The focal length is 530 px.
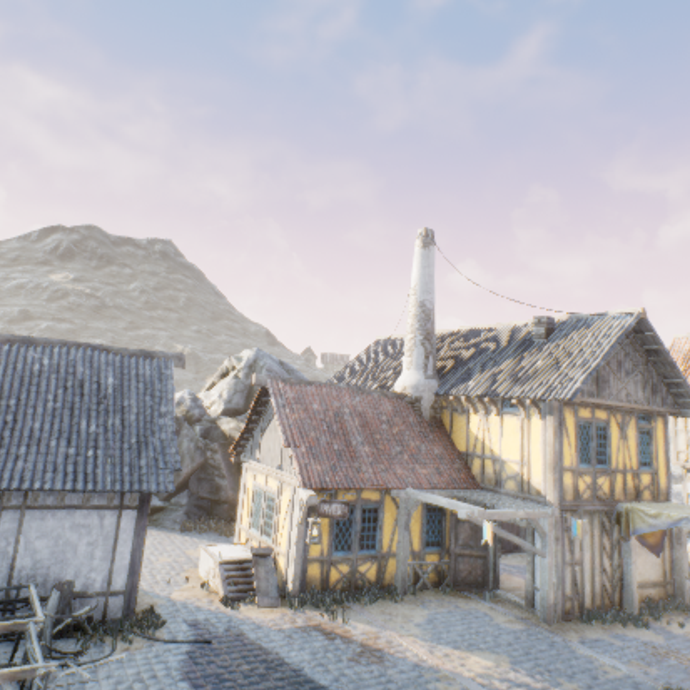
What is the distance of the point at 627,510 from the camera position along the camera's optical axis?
1697 cm

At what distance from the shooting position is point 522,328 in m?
20.6

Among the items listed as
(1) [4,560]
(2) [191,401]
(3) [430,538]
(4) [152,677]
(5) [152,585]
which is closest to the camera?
(4) [152,677]

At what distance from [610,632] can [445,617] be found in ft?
14.3

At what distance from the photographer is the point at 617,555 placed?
1736cm

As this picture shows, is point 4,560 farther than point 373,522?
No

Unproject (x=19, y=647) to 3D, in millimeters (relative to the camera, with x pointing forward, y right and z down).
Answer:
(10350, -6217, 5698)

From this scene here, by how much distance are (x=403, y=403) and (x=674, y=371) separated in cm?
869

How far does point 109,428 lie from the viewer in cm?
1218

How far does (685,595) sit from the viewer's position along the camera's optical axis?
18331mm

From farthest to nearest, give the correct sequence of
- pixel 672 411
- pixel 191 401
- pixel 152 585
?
pixel 191 401
pixel 672 411
pixel 152 585

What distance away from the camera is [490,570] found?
17518 mm

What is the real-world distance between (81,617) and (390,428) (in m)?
10.2

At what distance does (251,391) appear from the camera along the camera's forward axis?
79.2 feet

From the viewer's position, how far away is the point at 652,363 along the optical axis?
733 inches

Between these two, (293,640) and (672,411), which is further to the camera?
(672,411)

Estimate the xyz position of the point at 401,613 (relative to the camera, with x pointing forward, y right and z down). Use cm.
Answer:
(1493, 140, 693)

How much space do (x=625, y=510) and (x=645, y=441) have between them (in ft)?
9.08

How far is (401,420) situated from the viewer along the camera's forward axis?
18927 mm

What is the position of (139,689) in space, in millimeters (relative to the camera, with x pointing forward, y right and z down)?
(9772, -3632, 5962)

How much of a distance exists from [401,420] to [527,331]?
5.74m

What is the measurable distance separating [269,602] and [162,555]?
195 inches

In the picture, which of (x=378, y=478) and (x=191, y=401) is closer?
(x=378, y=478)
